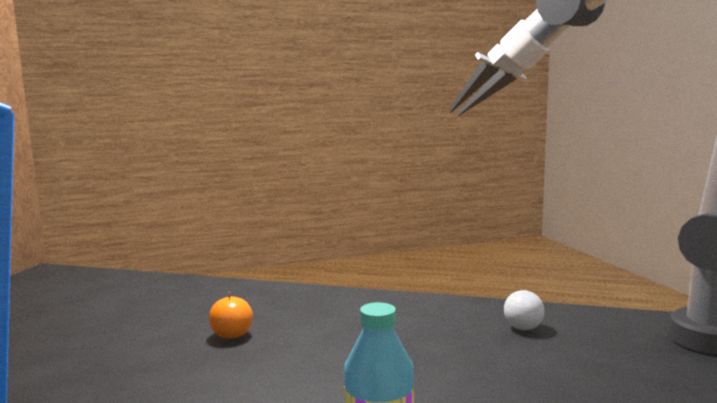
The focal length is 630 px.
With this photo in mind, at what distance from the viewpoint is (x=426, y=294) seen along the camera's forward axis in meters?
1.064

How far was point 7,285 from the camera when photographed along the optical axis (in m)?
0.514

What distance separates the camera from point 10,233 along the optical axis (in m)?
0.513

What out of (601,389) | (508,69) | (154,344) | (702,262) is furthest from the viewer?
(508,69)

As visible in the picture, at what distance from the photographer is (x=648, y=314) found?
96.0 cm

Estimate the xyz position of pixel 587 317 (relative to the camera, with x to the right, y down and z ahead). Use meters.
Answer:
(0.348, 0.177, 0.953)

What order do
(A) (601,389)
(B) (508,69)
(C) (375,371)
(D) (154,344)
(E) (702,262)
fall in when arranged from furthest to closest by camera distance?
(B) (508,69) > (D) (154,344) > (E) (702,262) > (A) (601,389) > (C) (375,371)

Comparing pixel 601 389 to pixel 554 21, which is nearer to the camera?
pixel 601 389

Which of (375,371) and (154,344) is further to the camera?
(154,344)

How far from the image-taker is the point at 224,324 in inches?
34.48

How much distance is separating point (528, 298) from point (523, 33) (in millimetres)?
411

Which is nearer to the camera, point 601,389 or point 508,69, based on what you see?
point 601,389

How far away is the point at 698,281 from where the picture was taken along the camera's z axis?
2.735 ft

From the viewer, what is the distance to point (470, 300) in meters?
1.034

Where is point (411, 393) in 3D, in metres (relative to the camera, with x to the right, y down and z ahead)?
(0.046, 0.165, 0.540)

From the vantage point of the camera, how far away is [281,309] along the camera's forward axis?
100.9 centimetres

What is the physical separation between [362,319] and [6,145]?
0.323 metres

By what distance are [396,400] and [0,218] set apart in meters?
0.356

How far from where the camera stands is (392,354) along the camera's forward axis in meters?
0.527

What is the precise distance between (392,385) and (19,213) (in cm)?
99.7

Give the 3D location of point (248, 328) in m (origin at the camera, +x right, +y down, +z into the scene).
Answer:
(-0.158, 0.182, 0.899)

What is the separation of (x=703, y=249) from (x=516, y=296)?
24.8 centimetres

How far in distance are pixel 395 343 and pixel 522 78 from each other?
2.238 feet
